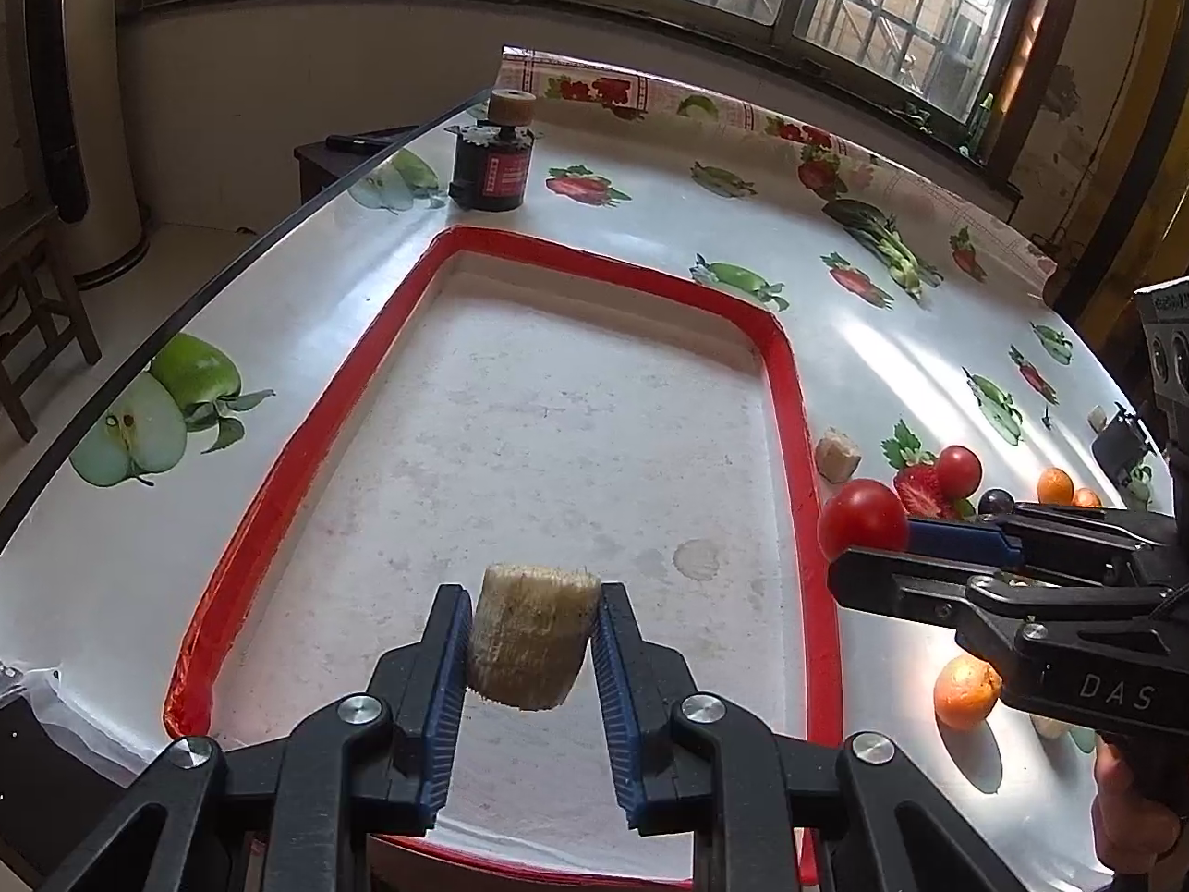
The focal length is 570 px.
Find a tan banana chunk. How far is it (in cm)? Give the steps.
Pixel: (530, 643)
Edge pixels: (472, 622), (586, 648)
Size in the image = √((586 - 472)² + (648 - 622)²) = 117 px
True size ≈ 2.3 cm
Depth = focal length · true size / size in the image = 570 · 2.3 / 117 = 11.2 cm
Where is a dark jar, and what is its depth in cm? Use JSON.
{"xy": [492, 158], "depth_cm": 37.1}
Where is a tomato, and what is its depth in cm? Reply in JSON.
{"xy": [860, 515], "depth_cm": 15.0}
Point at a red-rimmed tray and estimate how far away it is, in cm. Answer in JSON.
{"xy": [788, 401], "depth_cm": 27.2}
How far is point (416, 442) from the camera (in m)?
0.240
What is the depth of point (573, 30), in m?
1.099
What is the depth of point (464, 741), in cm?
16.3
